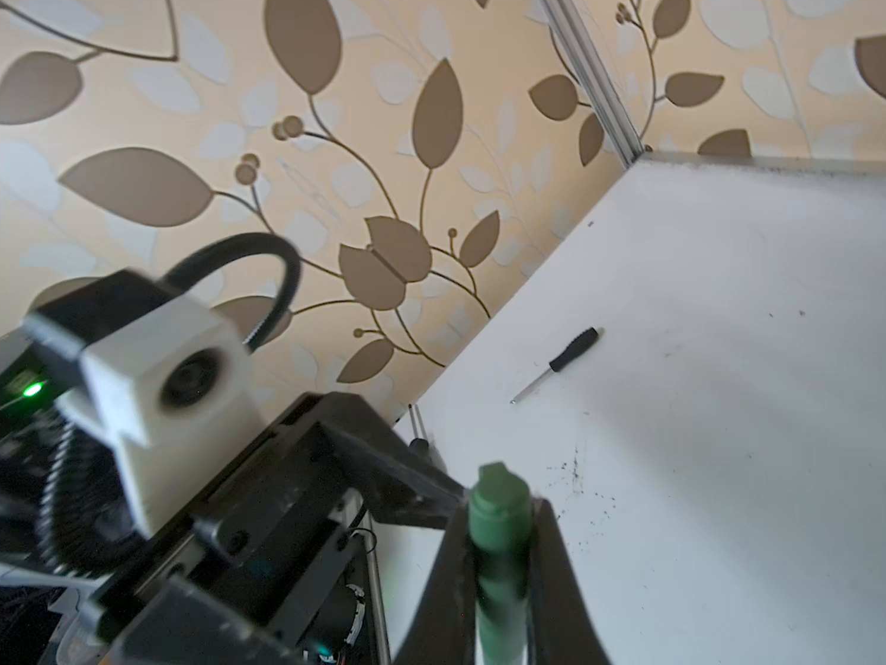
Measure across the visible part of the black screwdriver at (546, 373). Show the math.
Actual span ~ 14.9 cm
Edges: (512, 403), (598, 329)
Apparent span = sqrt((598 - 512)**2 + (403 - 329)**2) = 113 px
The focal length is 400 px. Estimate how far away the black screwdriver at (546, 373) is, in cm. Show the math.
Depth = focal length * actual span / apparent span = 400 * 14.9 / 113 = 52.7 cm
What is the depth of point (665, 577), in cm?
31.8
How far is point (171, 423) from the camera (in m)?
0.117
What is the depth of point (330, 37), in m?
0.552
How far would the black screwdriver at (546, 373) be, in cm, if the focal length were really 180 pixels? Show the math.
Depth = focal length * actual span / apparent span = 180 * 14.9 / 113 = 23.7 cm
